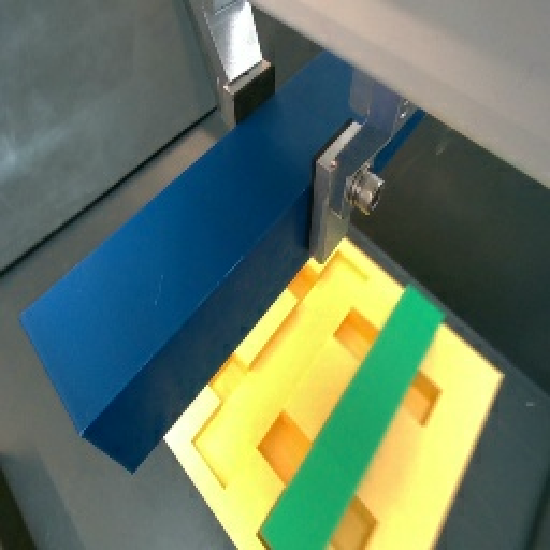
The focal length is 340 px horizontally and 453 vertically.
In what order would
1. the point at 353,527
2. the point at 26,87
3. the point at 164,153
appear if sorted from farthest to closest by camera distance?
the point at 164,153 > the point at 26,87 > the point at 353,527

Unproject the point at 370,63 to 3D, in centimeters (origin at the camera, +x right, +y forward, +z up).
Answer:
(2.2, 7.3, 3.5)

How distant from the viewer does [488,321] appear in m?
0.358

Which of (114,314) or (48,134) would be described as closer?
(114,314)

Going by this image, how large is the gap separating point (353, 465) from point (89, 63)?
1.548ft

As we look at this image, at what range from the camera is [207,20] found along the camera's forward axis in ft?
0.413

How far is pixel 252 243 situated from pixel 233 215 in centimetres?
1.2

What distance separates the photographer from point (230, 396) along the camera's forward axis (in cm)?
29.4

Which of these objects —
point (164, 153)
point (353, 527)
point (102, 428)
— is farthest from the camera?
point (164, 153)

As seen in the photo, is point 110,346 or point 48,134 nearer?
point 110,346

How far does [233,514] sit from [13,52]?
456 mm

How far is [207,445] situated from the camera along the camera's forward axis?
275mm

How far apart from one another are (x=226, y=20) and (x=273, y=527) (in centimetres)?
22.0

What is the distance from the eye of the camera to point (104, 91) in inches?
17.53

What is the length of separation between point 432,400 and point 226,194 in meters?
0.261

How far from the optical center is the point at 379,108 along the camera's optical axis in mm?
114

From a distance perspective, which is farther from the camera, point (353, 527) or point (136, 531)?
point (136, 531)

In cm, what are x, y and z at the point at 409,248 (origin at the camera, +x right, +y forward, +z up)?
(16.7, 39.6, 2.4)

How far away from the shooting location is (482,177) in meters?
0.312

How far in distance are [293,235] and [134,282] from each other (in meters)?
0.061

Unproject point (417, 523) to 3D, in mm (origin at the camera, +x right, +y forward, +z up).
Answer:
(110, 245, -137)

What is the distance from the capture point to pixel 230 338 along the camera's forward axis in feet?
0.439

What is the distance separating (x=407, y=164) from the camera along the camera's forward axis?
14.18 inches
